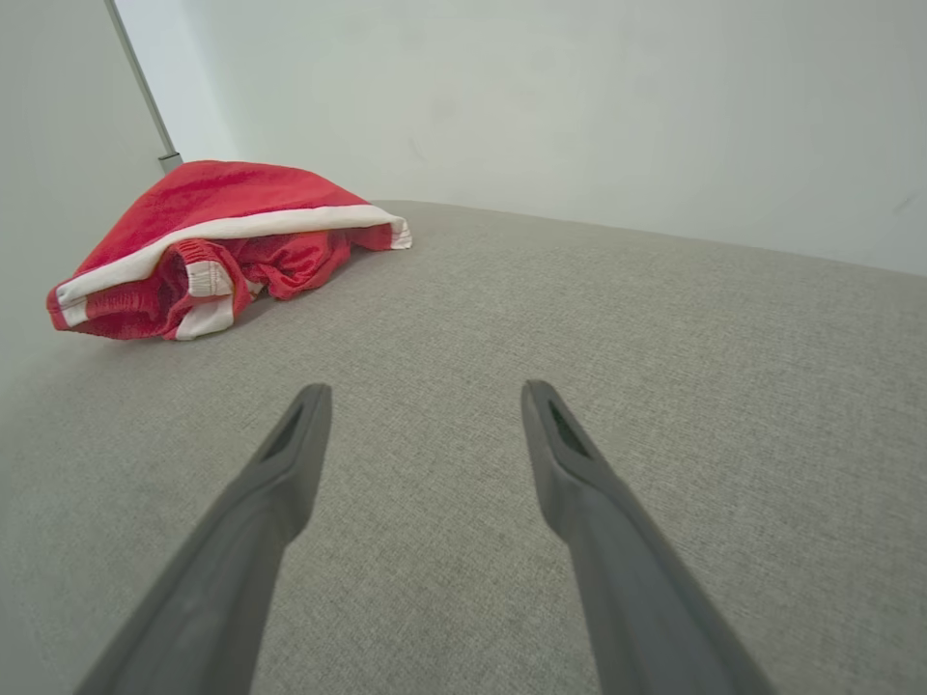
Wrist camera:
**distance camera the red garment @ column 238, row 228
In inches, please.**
13.4 in

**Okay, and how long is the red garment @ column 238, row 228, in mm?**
234 mm

